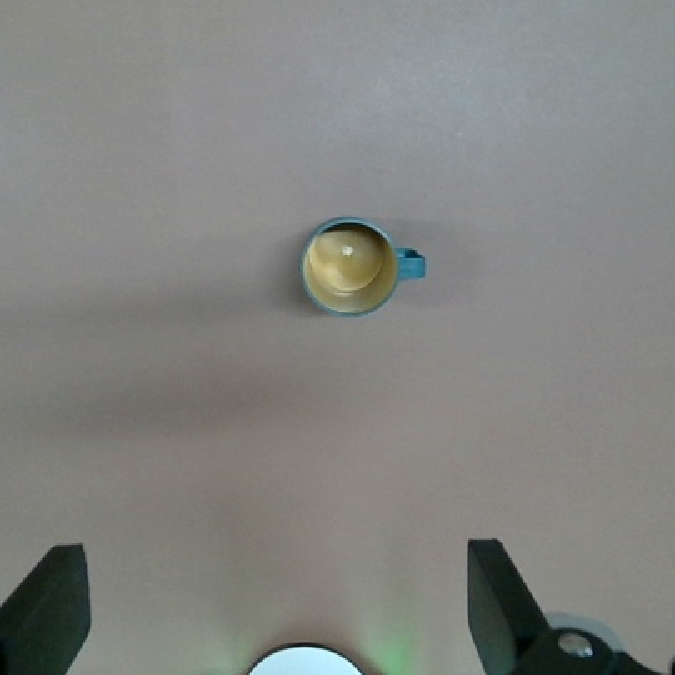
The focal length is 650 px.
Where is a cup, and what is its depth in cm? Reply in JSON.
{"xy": [355, 267], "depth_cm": 62.7}
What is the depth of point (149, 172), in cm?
61.7
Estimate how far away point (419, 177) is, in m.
0.611
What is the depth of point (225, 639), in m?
0.729
